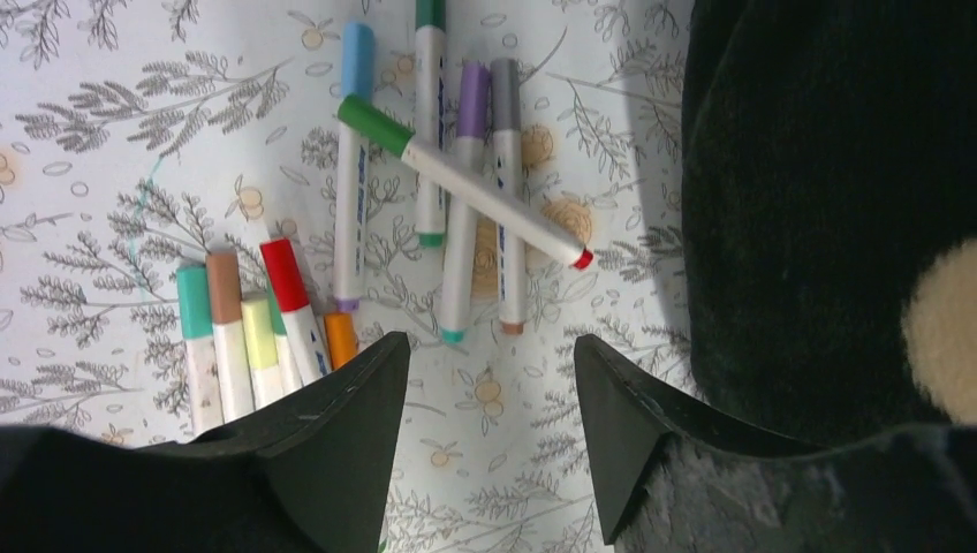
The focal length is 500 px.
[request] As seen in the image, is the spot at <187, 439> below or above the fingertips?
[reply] Below
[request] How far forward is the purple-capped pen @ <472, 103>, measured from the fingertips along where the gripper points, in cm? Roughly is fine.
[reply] About 12 centimetres
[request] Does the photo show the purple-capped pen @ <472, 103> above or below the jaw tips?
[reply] Above
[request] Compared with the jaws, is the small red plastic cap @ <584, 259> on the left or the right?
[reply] Right
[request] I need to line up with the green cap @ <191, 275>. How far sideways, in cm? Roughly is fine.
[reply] Left by 13 centimetres
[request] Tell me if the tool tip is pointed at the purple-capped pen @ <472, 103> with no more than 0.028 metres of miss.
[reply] Yes
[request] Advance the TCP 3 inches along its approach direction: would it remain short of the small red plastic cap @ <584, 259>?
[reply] No
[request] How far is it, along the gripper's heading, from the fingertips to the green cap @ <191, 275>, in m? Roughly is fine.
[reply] About 0.06 metres
